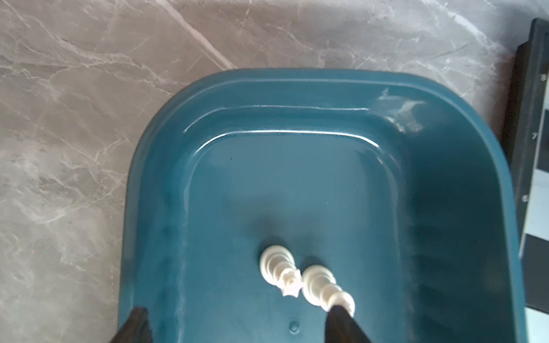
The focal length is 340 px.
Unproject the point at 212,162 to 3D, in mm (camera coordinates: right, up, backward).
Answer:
(-38, 5, -197)

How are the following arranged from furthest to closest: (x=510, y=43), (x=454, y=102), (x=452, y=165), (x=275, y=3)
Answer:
(x=510, y=43), (x=275, y=3), (x=452, y=165), (x=454, y=102)

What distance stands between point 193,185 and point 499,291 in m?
0.153

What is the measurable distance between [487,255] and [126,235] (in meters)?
0.159

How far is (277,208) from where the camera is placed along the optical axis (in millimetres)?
205

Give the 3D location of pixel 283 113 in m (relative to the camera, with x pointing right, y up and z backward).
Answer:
(0.004, 0.031, -0.190)

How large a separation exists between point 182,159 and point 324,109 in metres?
0.083

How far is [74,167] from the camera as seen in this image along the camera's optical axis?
18.8 cm

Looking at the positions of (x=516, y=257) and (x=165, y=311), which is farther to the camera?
(x=165, y=311)

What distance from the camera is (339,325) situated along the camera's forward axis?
0.091 m

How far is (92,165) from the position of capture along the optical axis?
0.190 m

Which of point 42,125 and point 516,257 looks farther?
point 42,125

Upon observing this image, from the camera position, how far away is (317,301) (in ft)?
0.658

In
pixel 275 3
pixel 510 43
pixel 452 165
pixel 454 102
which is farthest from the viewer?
pixel 510 43

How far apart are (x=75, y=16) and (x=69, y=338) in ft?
0.579

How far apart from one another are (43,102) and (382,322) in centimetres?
23.3

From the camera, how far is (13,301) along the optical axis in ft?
0.595

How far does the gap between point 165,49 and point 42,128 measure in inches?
3.34

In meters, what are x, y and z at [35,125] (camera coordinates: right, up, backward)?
(-0.141, 0.026, -0.184)

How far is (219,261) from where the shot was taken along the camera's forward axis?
0.649 ft

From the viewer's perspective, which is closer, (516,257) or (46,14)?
(516,257)

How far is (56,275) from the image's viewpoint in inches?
7.31

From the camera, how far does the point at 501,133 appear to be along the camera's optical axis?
235 millimetres
